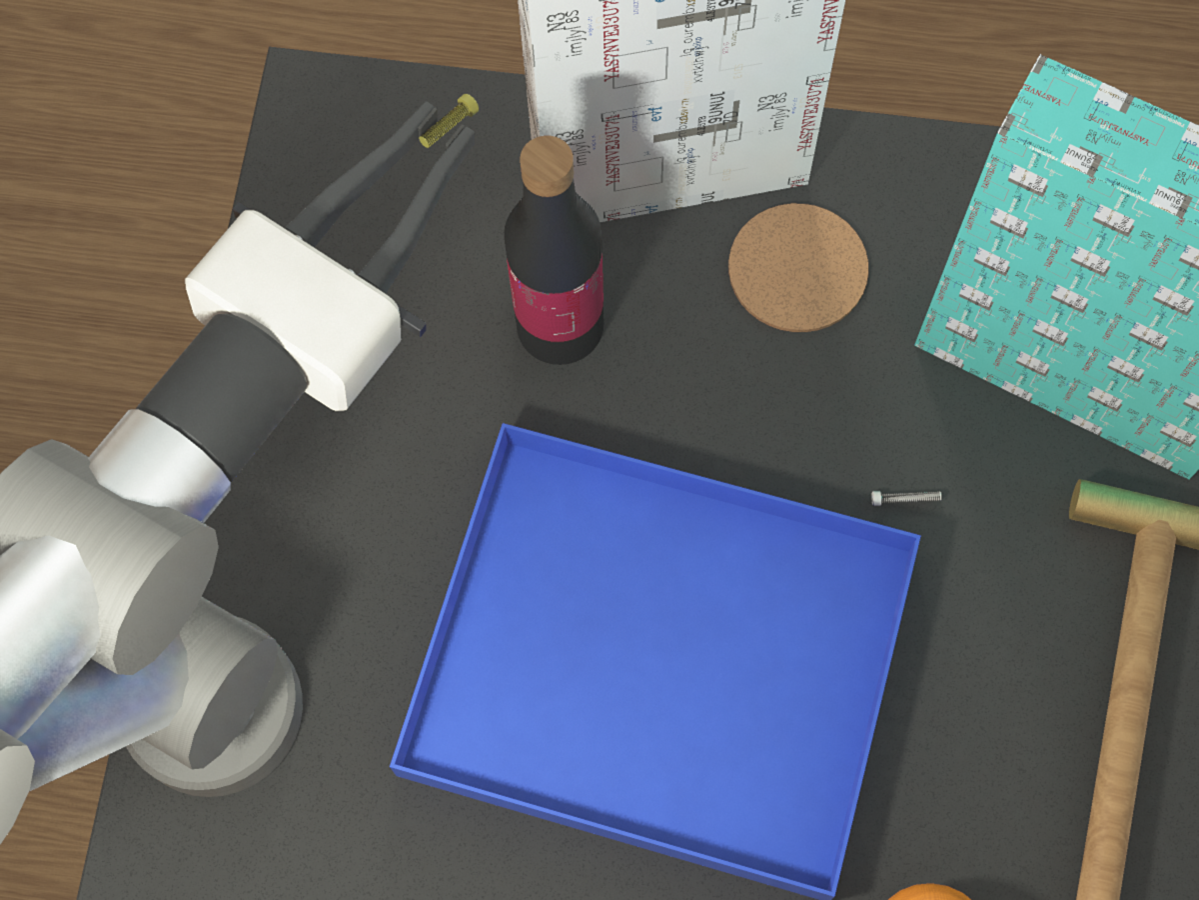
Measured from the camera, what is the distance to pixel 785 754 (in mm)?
1119

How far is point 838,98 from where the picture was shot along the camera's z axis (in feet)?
6.691

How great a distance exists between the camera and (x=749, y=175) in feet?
4.025

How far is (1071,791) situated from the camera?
1.112 metres

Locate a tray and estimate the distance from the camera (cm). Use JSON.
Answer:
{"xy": [660, 661], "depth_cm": 114.0}

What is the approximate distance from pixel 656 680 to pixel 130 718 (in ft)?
1.171

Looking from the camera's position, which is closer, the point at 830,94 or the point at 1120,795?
the point at 1120,795

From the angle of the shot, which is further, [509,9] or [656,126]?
[509,9]

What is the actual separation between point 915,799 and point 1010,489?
0.711ft

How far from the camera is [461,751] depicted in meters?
1.122

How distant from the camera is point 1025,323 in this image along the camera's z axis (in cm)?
110.8

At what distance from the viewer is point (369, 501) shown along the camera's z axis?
1.182 metres

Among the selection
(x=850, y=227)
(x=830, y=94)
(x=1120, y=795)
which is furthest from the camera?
(x=830, y=94)

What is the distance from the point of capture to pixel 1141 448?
117.5 centimetres

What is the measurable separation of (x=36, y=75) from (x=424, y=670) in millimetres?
1238

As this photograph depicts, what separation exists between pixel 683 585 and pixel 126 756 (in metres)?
0.371

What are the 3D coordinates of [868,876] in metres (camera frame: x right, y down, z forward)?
(0.166, 0.262, 1.096)

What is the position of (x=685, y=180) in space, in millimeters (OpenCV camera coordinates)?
(59, -184, 1215)
